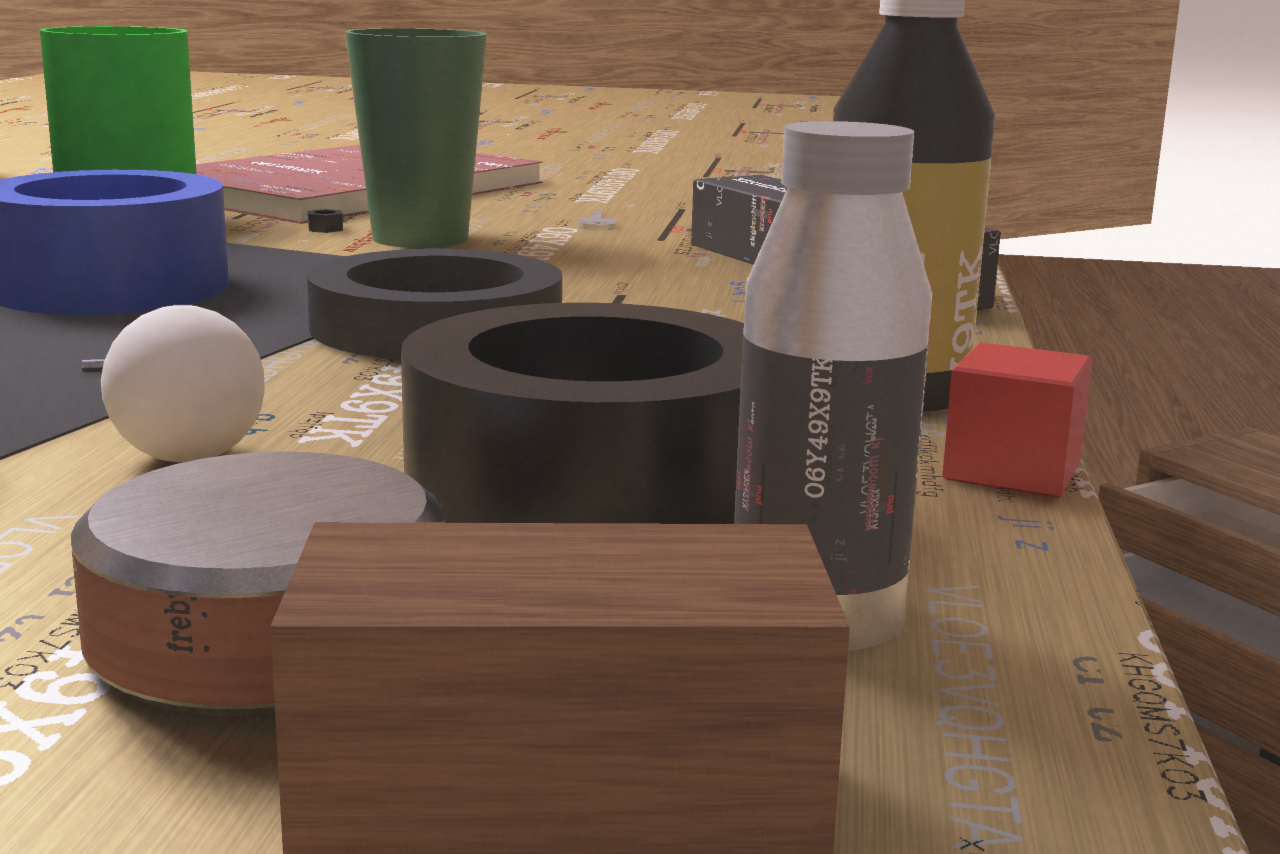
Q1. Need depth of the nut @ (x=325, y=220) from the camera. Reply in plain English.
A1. It's about 86.6 cm away.

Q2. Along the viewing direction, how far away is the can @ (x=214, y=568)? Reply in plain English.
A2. Somewhere near 31.9 cm.

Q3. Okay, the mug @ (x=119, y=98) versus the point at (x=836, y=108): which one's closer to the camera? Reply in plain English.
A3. Closer: the point at (x=836, y=108)

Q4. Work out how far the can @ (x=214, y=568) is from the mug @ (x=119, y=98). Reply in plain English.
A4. Close to 59.7 cm.

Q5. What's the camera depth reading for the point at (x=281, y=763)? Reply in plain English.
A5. I'd say 26.5 cm.

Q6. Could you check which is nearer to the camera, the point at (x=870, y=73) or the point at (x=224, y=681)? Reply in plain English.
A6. It looks like the point at (x=224, y=681) is nearer.

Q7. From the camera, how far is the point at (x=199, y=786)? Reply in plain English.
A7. Depth: 30.2 cm.

